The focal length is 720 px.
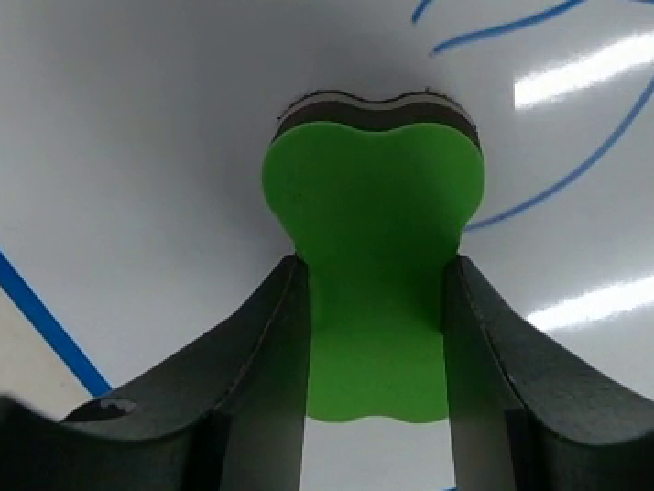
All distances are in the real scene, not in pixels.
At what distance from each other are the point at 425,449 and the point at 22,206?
4.66 inches

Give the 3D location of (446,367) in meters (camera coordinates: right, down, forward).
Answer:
(0.023, 0.024, 0.142)

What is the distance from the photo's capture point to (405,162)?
0.13 m

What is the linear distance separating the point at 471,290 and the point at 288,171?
3.9 cm

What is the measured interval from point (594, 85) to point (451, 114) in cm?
3.0

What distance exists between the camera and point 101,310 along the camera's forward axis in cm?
18.2

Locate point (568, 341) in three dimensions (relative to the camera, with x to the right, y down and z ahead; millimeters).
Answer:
(58, 23, 171)

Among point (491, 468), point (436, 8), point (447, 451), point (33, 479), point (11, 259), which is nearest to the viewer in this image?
point (33, 479)

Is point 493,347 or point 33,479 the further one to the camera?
point 493,347

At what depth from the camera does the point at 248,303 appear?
4.52 inches

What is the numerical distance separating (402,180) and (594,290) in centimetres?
6.2

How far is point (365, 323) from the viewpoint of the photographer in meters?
0.14

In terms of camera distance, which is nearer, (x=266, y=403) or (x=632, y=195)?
(x=266, y=403)

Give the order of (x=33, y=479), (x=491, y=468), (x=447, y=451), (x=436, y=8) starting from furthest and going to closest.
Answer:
(x=447, y=451), (x=436, y=8), (x=491, y=468), (x=33, y=479)

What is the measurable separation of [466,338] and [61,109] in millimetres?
98

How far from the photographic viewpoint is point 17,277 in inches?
7.03

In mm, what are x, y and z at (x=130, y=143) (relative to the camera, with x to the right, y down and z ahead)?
(-41, -22, 154)

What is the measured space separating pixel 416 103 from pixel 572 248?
0.169ft

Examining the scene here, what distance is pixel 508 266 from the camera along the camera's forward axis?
6.30 inches

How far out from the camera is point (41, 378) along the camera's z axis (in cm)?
19.9

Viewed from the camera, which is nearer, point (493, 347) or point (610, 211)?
point (493, 347)

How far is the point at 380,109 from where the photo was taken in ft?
0.44

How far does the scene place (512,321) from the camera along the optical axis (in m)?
0.10
